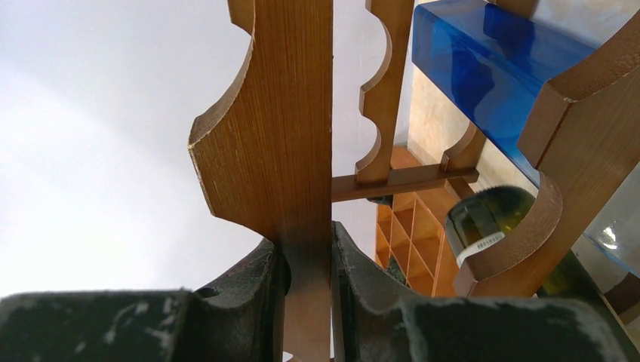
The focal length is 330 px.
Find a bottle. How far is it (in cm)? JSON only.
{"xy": [483, 218], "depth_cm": 23.7}
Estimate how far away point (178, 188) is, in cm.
60.4
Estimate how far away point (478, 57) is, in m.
0.231
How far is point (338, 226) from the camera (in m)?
0.133
